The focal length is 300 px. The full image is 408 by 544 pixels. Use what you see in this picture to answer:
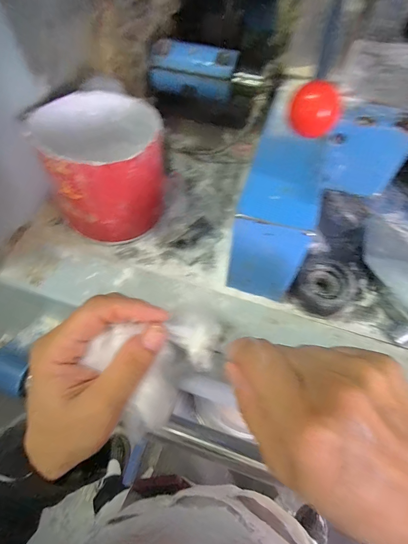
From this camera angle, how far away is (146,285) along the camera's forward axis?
259mm

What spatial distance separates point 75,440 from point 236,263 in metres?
0.152

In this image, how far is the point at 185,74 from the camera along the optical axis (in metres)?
0.349

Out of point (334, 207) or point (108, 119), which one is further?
point (334, 207)

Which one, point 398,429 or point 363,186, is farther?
point 363,186

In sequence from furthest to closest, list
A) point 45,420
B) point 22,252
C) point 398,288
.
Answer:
point 22,252 > point 398,288 > point 45,420

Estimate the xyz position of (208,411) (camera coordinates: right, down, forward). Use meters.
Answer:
(0.004, 0.119, 0.256)

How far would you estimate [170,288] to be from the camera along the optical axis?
0.258 meters

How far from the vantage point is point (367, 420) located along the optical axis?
124mm

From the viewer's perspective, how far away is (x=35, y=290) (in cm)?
26.2

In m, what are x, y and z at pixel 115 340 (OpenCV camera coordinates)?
(-0.055, 0.043, 0.185)

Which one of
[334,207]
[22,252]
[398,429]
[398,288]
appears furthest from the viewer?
[334,207]

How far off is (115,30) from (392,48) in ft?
0.964

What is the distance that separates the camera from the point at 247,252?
0.700 feet

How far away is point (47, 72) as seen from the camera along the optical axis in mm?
261

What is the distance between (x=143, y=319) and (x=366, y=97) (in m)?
0.265

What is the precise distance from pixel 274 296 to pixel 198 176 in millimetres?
174

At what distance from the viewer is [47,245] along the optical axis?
0.280 meters

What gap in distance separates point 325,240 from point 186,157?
0.187 m

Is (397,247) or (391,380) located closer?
(391,380)

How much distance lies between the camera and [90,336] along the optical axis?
0.589ft

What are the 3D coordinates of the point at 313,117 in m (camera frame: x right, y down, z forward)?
(0.051, -0.072, 0.139)

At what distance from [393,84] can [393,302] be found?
0.198m
